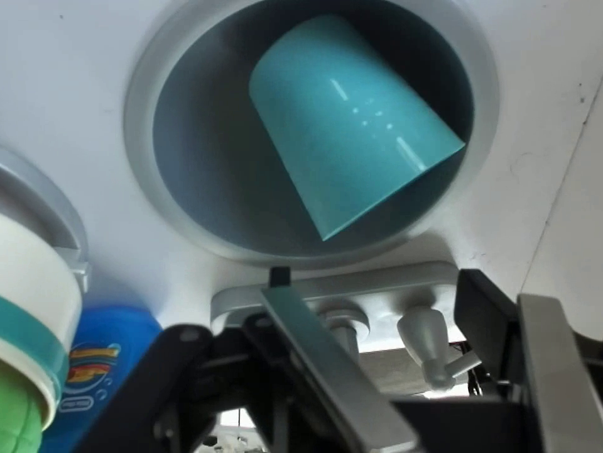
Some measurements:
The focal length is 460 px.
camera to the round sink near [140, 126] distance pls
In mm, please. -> The round sink near [140, 126] sits about 193mm away.
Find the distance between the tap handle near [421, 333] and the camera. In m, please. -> 0.269m from the camera.
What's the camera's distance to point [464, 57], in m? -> Close to 0.182m.
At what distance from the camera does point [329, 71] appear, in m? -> The depth is 0.177m.
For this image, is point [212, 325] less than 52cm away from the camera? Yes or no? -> yes
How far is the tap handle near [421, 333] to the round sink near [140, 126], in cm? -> Approximately 18.9cm.
